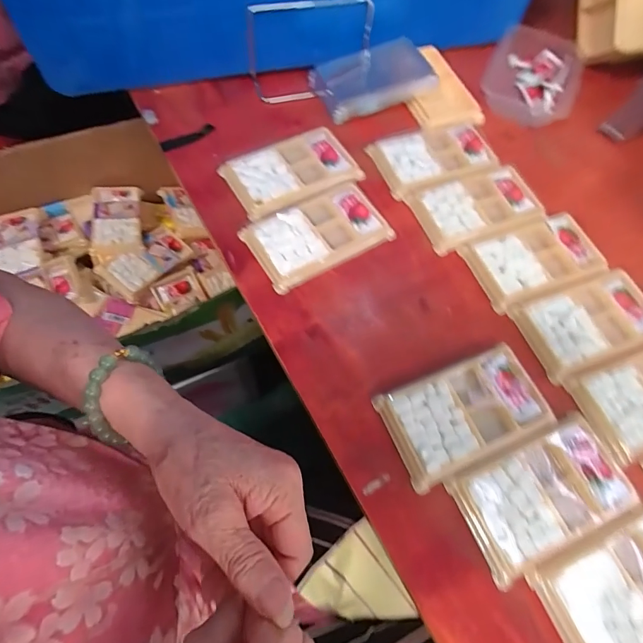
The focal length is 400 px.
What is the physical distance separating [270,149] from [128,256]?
0.321 metres

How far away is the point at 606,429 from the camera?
33.6 centimetres

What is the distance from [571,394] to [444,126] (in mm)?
343

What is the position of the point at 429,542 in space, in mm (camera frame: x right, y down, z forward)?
(81, 165, 297)

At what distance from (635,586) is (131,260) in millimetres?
696

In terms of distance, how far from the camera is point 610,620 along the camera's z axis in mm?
274

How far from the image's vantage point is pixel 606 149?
50.5 cm

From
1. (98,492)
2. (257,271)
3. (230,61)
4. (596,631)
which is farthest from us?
(230,61)

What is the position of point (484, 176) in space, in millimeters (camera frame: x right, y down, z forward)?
(182, -162, 454)

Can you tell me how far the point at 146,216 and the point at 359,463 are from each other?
1.987ft

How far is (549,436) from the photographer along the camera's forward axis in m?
0.328

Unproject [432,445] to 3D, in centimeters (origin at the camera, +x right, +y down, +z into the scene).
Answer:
(8.8, 9.9, 31.8)

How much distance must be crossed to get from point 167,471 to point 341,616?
35.5 cm

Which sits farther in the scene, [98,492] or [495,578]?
[495,578]

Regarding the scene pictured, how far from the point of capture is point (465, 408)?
33.6 cm

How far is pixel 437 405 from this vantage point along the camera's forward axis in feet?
1.099

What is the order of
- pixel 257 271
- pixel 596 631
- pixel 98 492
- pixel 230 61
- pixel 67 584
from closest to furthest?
pixel 67 584 → pixel 98 492 → pixel 596 631 → pixel 257 271 → pixel 230 61

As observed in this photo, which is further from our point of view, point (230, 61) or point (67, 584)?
point (230, 61)

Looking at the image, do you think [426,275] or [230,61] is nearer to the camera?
[426,275]

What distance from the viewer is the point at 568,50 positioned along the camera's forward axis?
56.5 centimetres

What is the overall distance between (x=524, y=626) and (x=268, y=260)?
0.353 meters

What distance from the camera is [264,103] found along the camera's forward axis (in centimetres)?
50.9

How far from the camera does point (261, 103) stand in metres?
0.507
